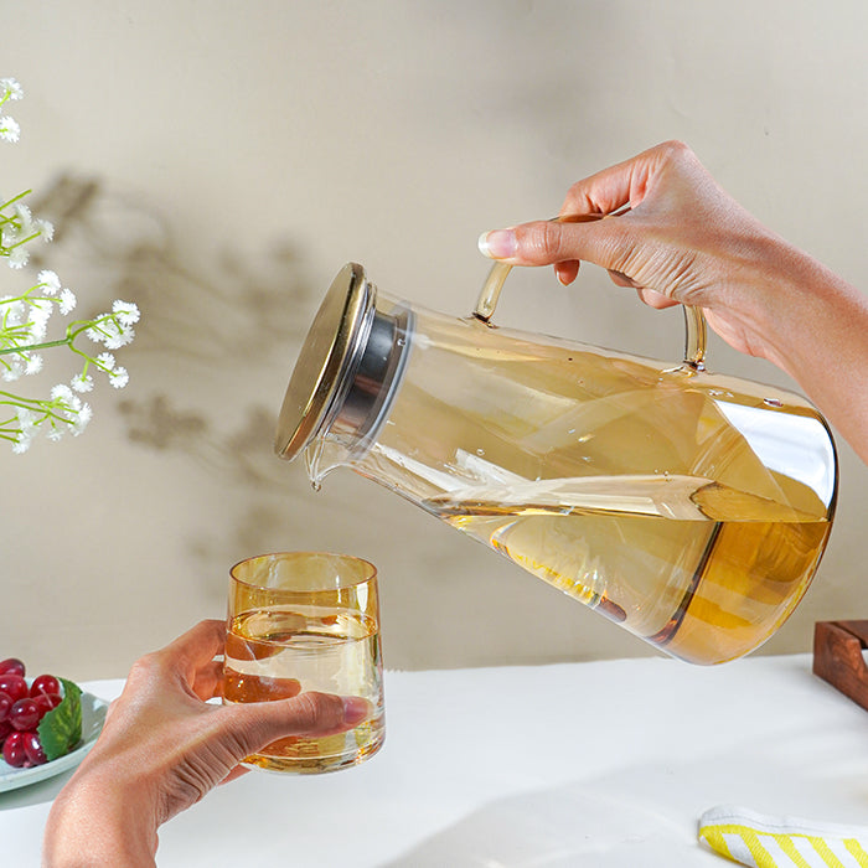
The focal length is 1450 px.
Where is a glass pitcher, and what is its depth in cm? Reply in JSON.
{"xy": [578, 461], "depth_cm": 64.2}
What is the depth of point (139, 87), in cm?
86.0
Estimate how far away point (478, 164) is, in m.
0.91
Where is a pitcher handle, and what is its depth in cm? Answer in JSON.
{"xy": [690, 313], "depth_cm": 70.2}
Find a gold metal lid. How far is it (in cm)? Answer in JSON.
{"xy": [324, 360], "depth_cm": 61.4}
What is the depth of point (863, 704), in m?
0.90
